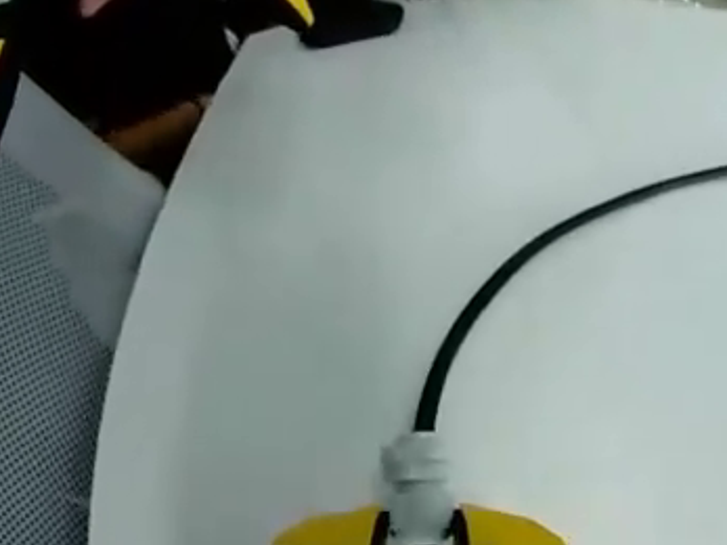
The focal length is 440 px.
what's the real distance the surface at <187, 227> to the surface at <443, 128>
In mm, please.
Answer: 166 mm
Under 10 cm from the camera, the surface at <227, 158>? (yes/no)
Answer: No
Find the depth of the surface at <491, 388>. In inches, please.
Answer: 6.2 in
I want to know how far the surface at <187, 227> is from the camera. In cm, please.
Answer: 25.3 cm
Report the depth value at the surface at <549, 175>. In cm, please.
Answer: 21.9 cm
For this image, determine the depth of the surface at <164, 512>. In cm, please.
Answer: 15.1 cm
